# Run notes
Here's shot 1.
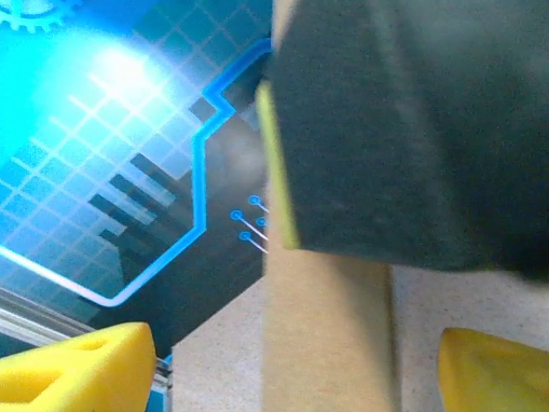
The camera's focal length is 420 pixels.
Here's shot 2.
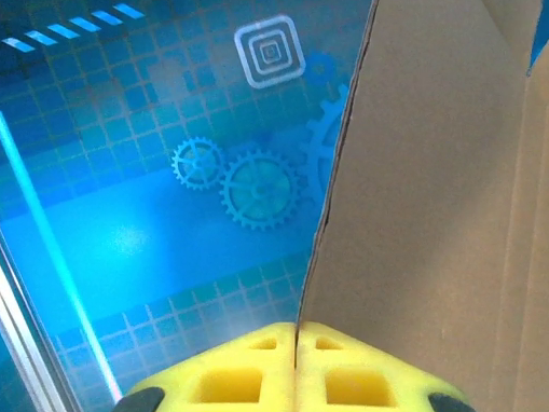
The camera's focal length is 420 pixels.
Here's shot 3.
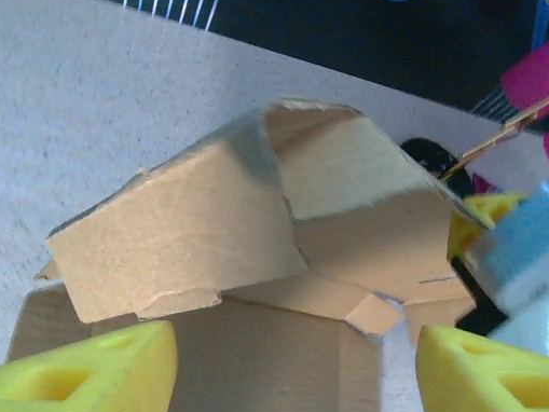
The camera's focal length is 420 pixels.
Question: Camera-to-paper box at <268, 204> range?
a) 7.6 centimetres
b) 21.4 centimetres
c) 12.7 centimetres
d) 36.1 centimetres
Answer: c)

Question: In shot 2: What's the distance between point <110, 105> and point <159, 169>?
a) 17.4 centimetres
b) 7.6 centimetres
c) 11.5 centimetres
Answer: c)

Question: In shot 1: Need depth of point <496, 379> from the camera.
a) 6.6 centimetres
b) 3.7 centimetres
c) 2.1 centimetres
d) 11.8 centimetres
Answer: a)

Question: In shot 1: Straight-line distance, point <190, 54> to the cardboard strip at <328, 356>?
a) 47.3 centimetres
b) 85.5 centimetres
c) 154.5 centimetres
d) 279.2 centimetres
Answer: a)

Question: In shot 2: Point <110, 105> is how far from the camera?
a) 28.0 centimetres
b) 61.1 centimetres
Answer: b)

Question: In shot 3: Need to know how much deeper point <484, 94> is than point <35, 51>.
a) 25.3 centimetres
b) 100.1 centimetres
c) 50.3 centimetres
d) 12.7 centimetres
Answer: a)

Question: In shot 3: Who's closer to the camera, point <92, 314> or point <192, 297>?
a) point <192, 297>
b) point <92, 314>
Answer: a)

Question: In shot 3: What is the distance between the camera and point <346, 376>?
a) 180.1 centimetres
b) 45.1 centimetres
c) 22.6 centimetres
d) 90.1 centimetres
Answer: b)

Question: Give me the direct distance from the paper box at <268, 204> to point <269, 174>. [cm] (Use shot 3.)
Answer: 0.9 centimetres.

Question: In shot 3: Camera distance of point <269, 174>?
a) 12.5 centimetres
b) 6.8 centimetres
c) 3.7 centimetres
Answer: a)

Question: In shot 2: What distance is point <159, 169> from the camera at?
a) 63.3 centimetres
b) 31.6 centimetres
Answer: a)

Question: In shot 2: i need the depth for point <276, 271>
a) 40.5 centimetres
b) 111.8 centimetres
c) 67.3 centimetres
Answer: c)

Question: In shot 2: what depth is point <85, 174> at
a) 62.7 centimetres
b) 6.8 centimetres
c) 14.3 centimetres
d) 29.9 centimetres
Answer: a)

